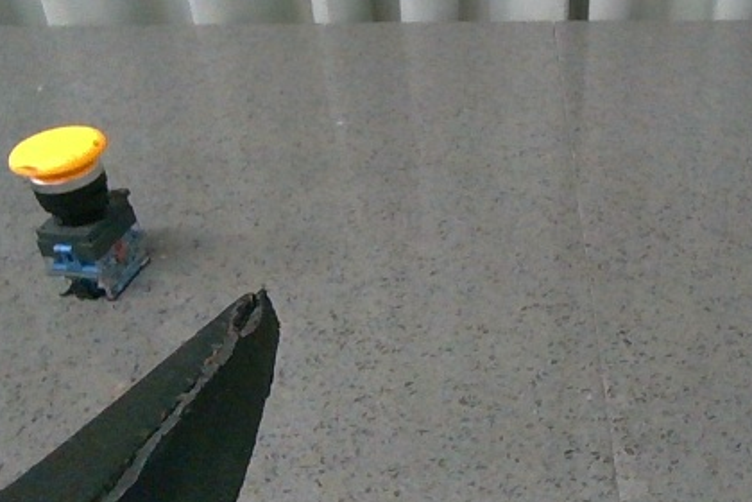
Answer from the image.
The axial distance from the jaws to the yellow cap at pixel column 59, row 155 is 7 in.
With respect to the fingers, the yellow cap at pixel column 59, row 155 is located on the left.
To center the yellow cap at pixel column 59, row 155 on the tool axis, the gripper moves 8 in to the left and 3 in down.
